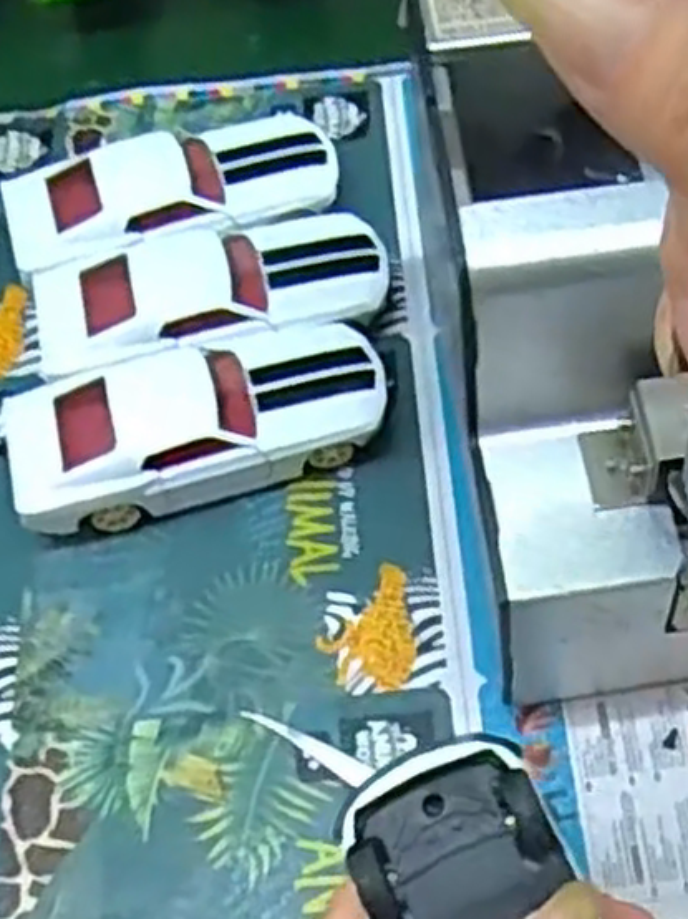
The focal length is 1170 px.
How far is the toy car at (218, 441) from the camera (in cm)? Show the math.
Endpoints: (9, 476), (385, 369)
Physical size ≈ 13.8 cm
Size in pixels = √((385 − 9)² + (476 − 369)²) = 391 px
Distance = focal length × physical size ÷ size in pixels = 1170 × 13.8 ÷ 391 = 41.3 cm
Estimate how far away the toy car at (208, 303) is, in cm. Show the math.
Endpoints: (34, 321), (388, 256)
Physical size ≈ 13.5 cm
Size in pixels = √((388 − 34)² + (321 − 256)²) = 360 px
Distance = focal length × physical size ÷ size in pixels = 1170 × 13.5 ÷ 360 = 43.9 cm
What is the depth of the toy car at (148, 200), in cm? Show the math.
Endpoints: (6, 220), (335, 149)
Physical size ≈ 13.4 cm
Size in pixels = √((335 − 6)² + (220 − 149)²) = 337 px
Distance = focal length × physical size ÷ size in pixels = 1170 × 13.4 ÷ 337 = 46.5 cm
